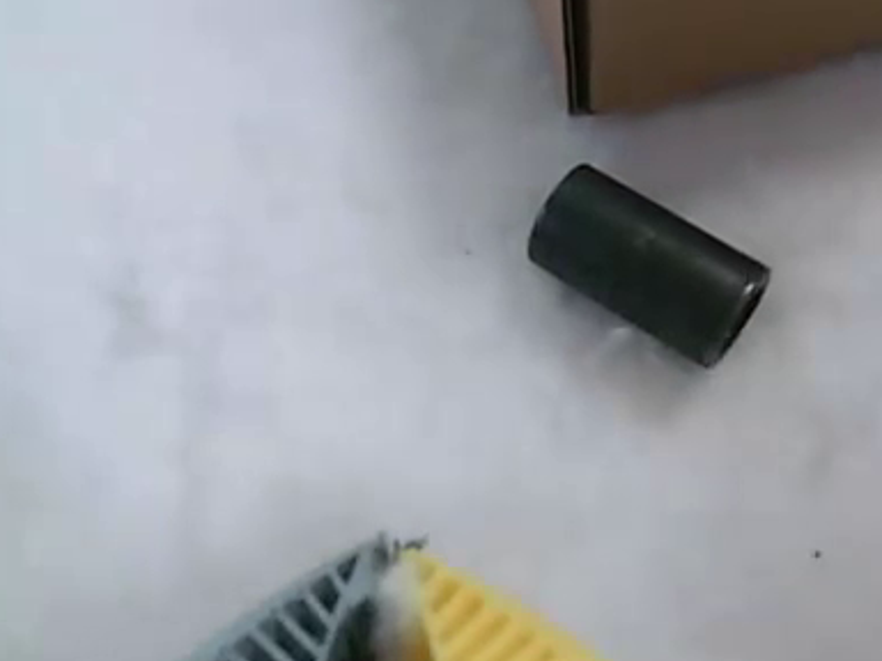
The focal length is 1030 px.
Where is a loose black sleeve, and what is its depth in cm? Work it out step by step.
Location: (648, 265)
Edge pixels: (542, 207), (745, 323)
Apparent size = √((745 − 542)² + (323 − 207)²) = 234 px
Real size ≈ 3.8 cm
Depth = focal length × real size / apparent size = 1030 × 3.8 / 234 = 16.7 cm
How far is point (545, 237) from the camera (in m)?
0.17
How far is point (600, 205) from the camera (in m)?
0.17
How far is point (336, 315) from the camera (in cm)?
18.7
